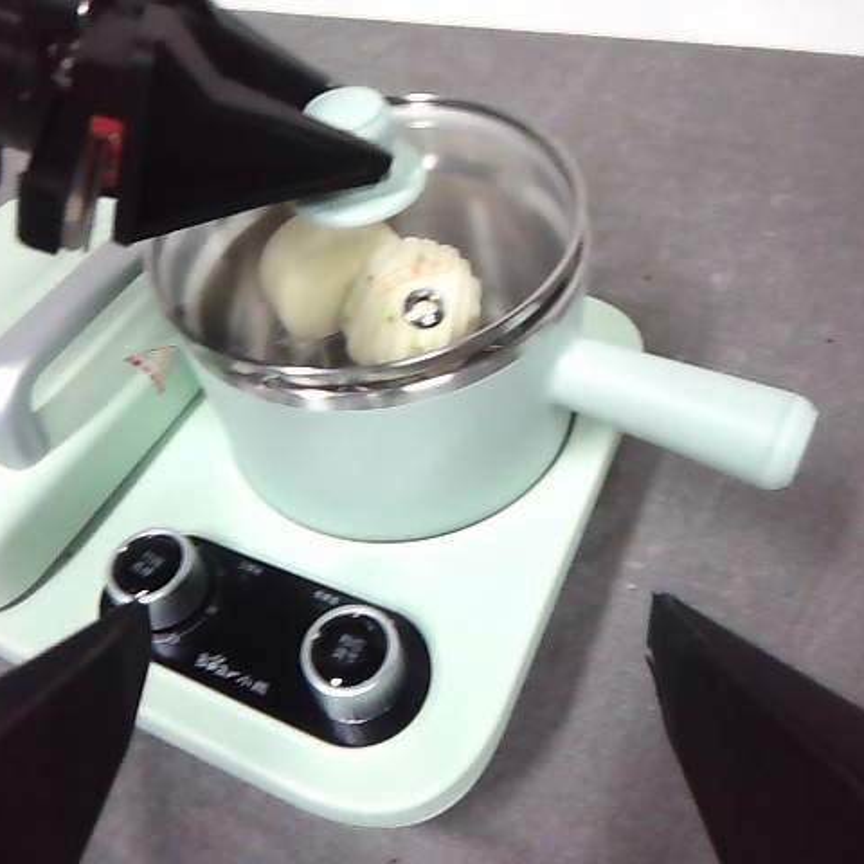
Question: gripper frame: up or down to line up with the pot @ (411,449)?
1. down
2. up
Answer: 1. down

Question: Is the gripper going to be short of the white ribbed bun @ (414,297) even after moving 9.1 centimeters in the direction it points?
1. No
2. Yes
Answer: 2. Yes

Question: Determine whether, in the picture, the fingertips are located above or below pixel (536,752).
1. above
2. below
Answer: 1. above

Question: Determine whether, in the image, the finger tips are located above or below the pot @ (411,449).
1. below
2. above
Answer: 1. below

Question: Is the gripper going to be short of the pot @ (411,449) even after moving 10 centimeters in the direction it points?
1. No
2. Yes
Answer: 2. Yes

